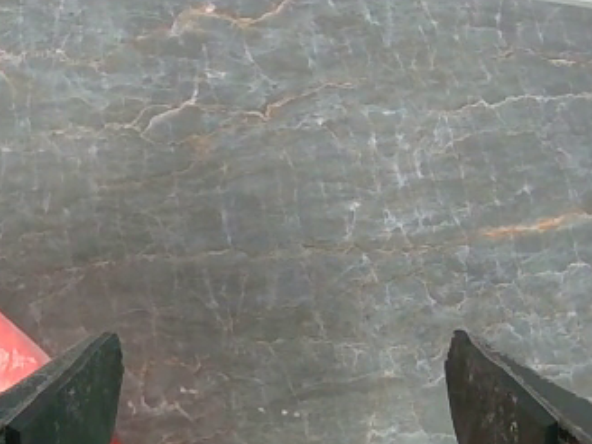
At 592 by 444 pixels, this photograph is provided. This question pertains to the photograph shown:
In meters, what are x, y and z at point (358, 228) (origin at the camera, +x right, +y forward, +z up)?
(0.038, 0.434, -0.004)

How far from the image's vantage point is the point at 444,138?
451 millimetres

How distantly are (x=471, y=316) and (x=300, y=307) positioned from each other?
10.3cm

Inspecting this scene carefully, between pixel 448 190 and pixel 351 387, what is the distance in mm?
136

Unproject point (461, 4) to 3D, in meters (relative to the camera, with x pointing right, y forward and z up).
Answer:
(0.109, 0.475, 0.143)

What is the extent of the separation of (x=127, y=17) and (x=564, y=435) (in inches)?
17.01

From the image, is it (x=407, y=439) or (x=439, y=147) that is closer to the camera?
(x=407, y=439)

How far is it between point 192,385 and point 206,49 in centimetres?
21.2

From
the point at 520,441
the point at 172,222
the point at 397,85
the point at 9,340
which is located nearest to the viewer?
the point at 520,441

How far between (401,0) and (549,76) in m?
0.109

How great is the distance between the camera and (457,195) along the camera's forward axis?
44.1cm

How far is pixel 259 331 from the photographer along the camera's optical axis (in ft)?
1.367

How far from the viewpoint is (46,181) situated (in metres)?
0.435

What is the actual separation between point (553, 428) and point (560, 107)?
40.4cm

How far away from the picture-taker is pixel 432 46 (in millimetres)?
466

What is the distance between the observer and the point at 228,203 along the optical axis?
43.5cm

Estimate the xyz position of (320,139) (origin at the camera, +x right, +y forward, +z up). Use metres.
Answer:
(0.015, 0.447, 0.051)

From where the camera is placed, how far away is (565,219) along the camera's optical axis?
1.444ft

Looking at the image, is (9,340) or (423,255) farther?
(423,255)

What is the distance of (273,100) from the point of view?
45.3cm

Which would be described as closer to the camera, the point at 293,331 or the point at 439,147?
the point at 293,331

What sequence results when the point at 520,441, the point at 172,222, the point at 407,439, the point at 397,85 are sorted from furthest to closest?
1. the point at 397,85
2. the point at 172,222
3. the point at 407,439
4. the point at 520,441

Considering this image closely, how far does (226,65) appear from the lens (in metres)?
0.458
